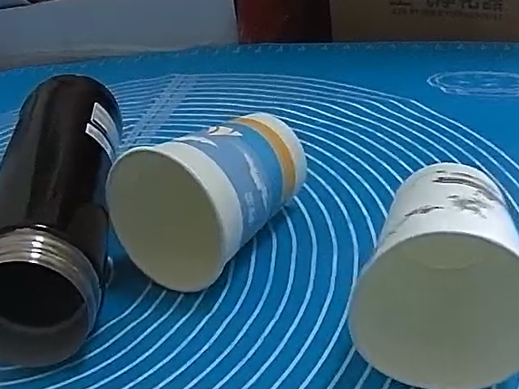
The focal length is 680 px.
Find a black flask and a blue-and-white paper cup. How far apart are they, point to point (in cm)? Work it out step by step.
Black flask: at (39, 219), depth: about 25.6 cm
Blue-and-white paper cup: at (202, 210), depth: about 27.8 cm
Difference across the image: about 6.5 cm
Depth difference = 27.8 - 25.6 = 2.2 cm
Distance = sqrt(difference across the image^2 + depth difference^2) = sqrt(6.5^2 + 2.2^2) = 6.9 cm
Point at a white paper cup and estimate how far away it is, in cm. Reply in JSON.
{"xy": [452, 283], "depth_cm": 22.5}
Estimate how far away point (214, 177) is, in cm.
27.7
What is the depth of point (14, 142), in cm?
32.3
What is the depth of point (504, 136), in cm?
41.6
